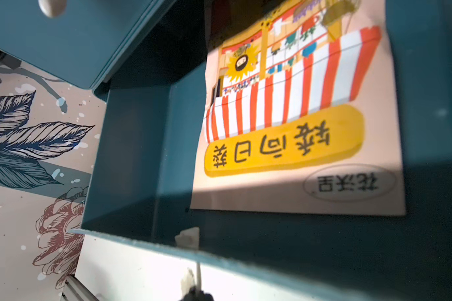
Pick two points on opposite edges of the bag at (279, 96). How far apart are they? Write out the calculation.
Real size: about 10.1 cm
Edge pixels: (207, 95), (396, 99)
Apparent size = sqrt((396 - 207)^2 + (99 - 95)^2) = 189 px
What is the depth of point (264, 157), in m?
0.114
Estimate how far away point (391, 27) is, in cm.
8.3
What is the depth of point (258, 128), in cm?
11.9
